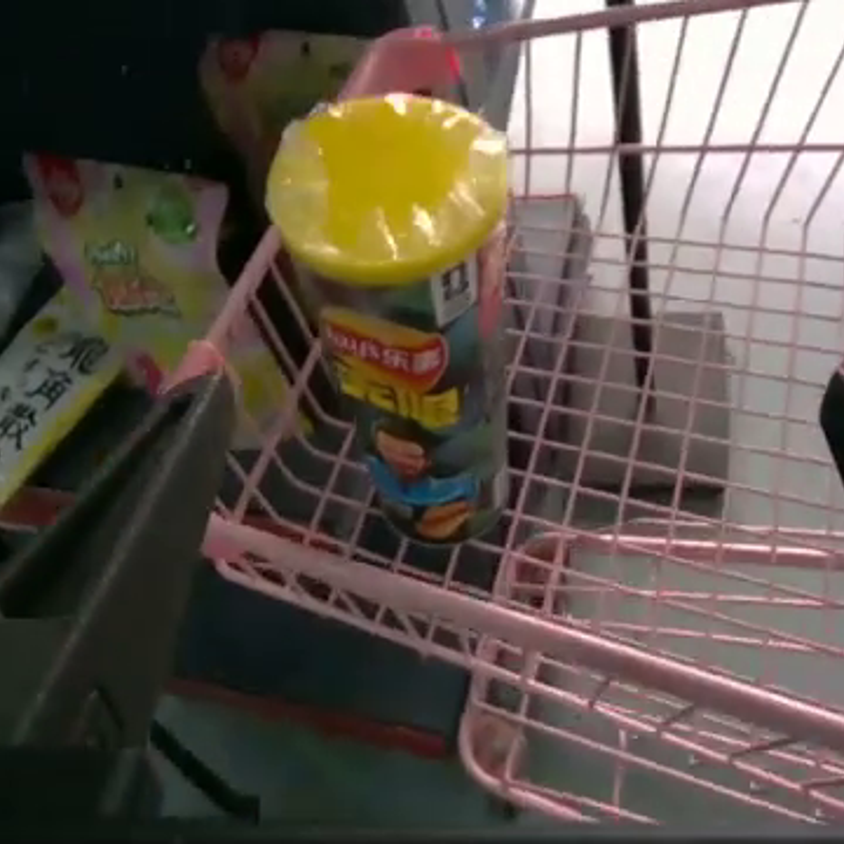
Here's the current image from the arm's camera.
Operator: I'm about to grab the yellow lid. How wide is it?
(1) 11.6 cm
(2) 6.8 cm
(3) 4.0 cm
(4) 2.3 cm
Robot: (2)
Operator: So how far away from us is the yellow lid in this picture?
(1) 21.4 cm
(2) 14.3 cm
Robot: (1)
